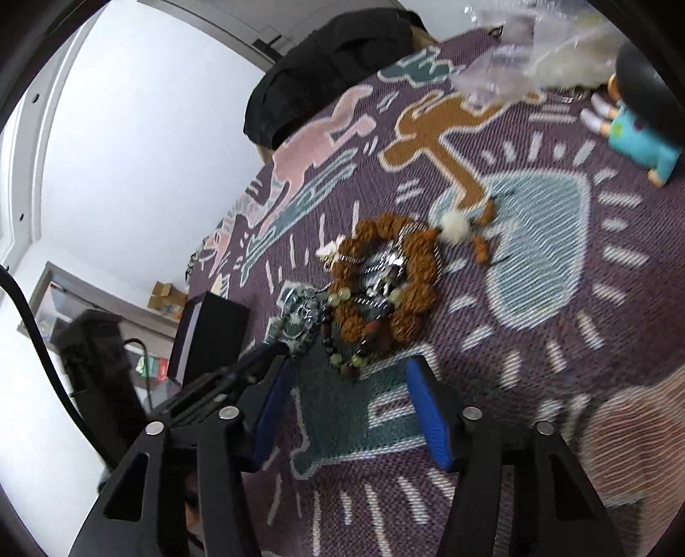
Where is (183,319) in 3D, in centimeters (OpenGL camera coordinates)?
(-22.8, -3.5, -31.8)

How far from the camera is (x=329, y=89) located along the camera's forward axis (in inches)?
17.63

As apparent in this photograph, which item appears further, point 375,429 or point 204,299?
point 204,299

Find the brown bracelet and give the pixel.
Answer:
(389, 279)

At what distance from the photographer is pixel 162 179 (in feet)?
4.533

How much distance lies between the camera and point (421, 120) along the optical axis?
0.718 ft

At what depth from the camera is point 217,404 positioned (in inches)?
5.04

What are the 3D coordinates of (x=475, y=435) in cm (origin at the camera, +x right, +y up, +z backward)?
(3.9, -4.3, -6.5)

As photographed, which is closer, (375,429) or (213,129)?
(375,429)

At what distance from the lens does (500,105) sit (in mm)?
156

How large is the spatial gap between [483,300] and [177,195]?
2.030 meters

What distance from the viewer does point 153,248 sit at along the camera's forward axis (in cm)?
181.0

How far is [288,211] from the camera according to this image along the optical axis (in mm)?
332

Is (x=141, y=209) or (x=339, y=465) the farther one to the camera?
(x=141, y=209)

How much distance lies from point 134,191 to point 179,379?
1928 mm

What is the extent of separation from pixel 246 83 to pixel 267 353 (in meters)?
1.614

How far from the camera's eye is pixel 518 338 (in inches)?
4.14

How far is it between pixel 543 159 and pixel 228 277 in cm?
42.9
